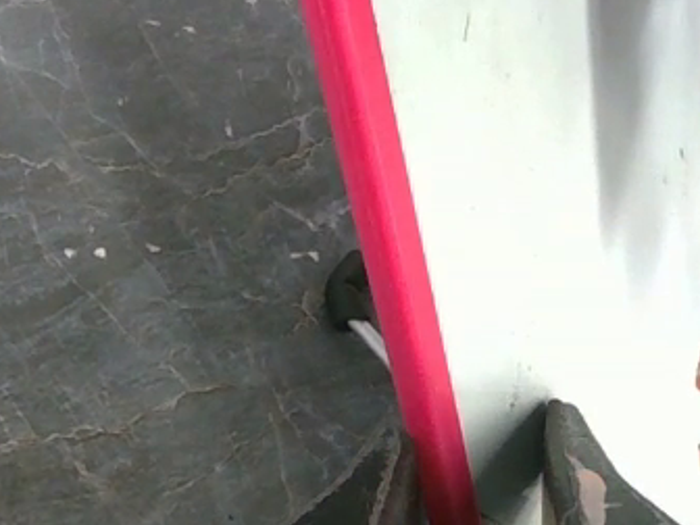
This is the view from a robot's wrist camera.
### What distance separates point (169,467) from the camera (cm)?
Around 22.7 centimetres

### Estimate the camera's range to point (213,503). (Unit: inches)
Around 9.0 inches

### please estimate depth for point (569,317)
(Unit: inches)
Around 5.7 inches

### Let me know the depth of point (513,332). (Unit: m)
Around 0.130 metres

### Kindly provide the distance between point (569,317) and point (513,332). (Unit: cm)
Around 1.8 centimetres

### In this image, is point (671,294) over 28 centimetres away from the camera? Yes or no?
No

